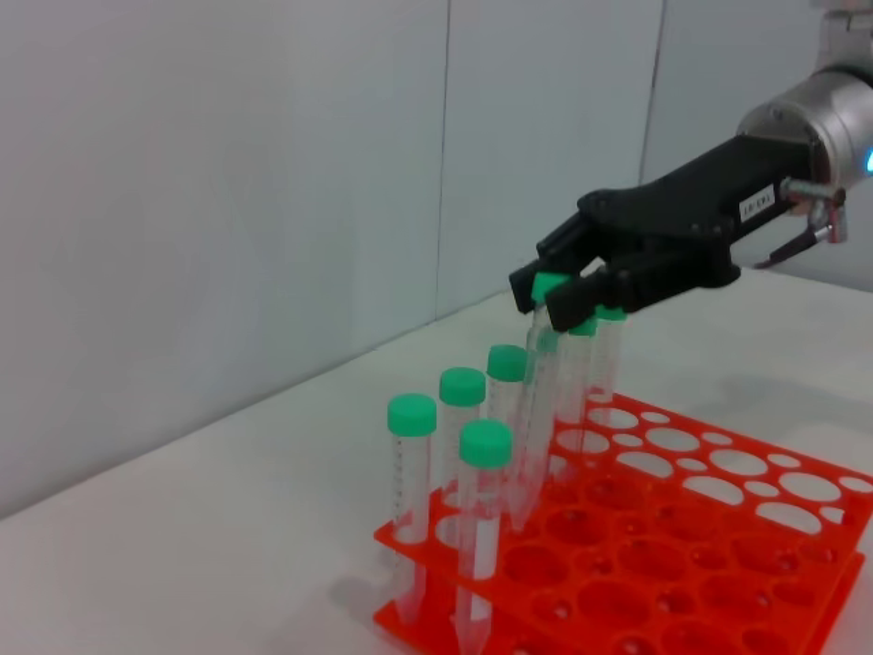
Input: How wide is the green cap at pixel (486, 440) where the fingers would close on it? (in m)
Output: 0.02 m
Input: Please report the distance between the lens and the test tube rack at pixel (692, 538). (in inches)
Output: 15 in
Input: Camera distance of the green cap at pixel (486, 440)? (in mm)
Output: 325 mm
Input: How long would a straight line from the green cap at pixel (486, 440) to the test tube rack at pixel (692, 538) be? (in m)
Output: 0.13 m
